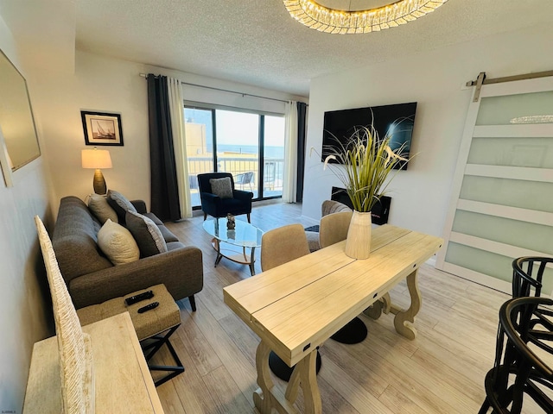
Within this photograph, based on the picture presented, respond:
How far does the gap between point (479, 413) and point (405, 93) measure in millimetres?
3178

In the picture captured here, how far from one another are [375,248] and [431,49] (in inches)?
103

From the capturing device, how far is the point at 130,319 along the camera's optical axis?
1.16 m

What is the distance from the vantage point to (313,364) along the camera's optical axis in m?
0.99

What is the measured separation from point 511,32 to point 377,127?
56.1 inches

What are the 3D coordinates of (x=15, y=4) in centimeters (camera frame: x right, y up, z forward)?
(-169, 131, 152)

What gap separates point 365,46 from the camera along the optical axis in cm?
266

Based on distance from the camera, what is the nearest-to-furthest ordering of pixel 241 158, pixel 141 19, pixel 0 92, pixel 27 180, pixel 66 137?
pixel 0 92 → pixel 27 180 → pixel 141 19 → pixel 66 137 → pixel 241 158

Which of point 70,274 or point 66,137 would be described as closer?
point 70,274

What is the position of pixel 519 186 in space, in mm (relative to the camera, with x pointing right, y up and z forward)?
(2387, 199, 2305)

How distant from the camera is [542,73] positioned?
6.81 feet

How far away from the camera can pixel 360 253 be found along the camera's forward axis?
56.7 inches

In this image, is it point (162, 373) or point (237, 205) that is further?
point (237, 205)

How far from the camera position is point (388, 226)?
2070mm

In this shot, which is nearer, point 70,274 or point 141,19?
point 70,274

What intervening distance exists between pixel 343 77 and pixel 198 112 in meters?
2.66

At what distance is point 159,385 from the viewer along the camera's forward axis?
4.62 feet

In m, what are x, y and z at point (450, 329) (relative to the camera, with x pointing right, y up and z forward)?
(1.42, -1.00, 1.91)

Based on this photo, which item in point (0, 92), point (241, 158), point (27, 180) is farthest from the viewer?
point (241, 158)

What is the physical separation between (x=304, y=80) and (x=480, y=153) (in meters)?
2.95

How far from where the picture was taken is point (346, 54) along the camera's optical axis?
2.93 meters

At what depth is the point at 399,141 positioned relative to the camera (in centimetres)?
306

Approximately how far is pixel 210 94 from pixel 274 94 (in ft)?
4.84
